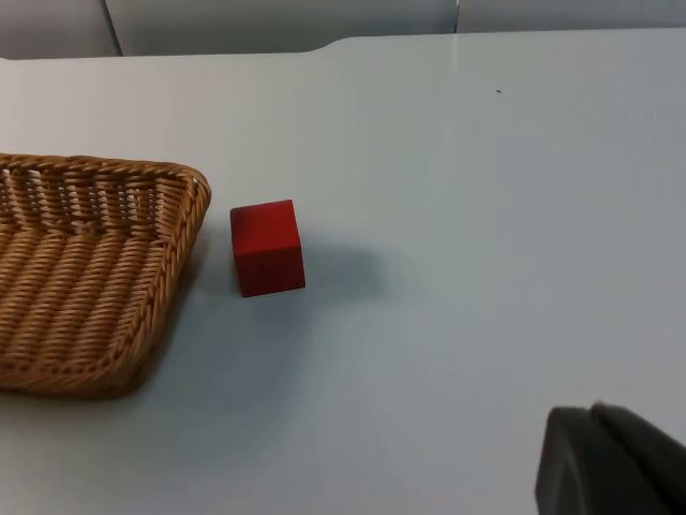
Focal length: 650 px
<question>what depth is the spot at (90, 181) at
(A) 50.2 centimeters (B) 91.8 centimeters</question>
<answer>A</answer>
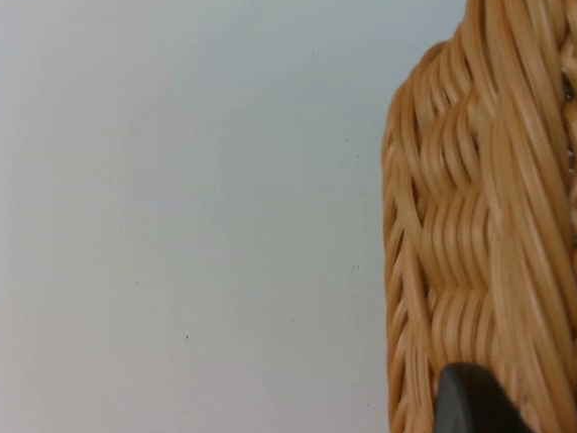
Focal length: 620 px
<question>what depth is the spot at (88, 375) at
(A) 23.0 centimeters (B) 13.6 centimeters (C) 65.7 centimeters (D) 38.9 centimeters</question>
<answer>A</answer>
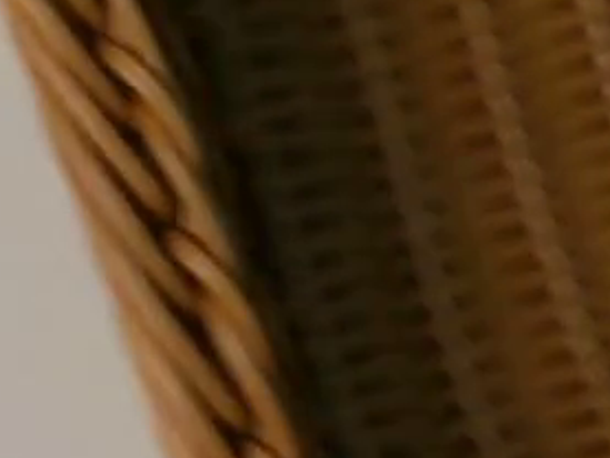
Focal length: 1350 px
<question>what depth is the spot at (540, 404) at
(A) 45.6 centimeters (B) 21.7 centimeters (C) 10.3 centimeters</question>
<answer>B</answer>
